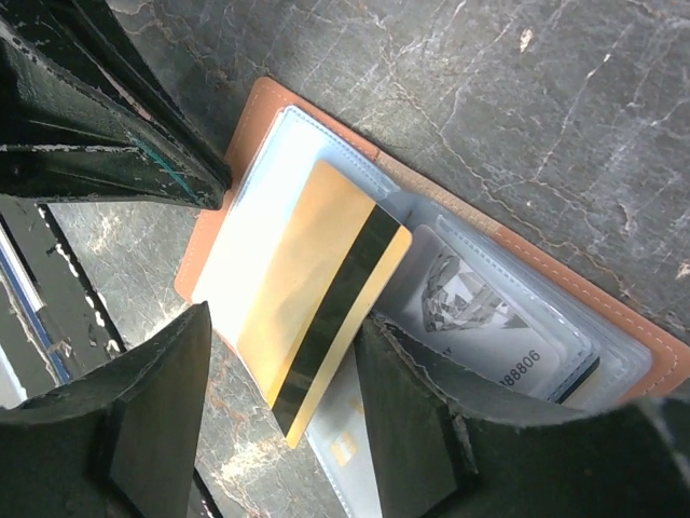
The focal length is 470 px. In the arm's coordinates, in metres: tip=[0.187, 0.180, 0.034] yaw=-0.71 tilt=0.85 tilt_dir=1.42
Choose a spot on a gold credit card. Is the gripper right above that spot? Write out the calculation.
Gold credit card: pixel (306, 291)
Where the gripper would land: (300, 304)
Gap right in the image: about 0.002 m
Gap up in the image: about 0.004 m
Image right, in the arm's axes = (cos(yaw), sin(yaw)) = (cos(-0.71), sin(-0.71)) = (0.758, -0.652)
Image up, in the arm's axes = (-sin(yaw), cos(yaw)) = (0.652, 0.758)
Move = gap right * image right + gap up * image up = 0.002 * (0.758, -0.652) + 0.004 * (0.652, 0.758) = (0.004, 0.002) m
Goal = tip + move = (0.187, 0.180) + (0.004, 0.002) = (0.191, 0.182) m
Length of the move = sqrt(0.004^2 + 0.002^2) = 0.004 m
Lined up (within 0.02 m)? 0.004 < 0.02, so yes
